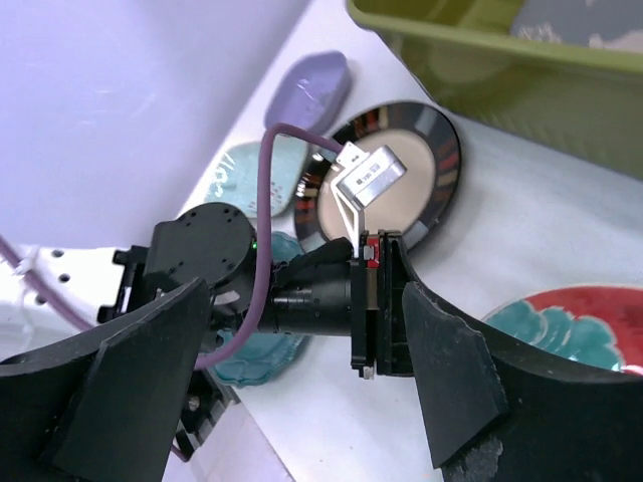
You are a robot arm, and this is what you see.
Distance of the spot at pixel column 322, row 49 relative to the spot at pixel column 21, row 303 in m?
0.593 metres.
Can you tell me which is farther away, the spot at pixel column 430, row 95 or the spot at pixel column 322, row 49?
The spot at pixel column 322, row 49.
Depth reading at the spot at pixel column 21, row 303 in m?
0.257 metres.
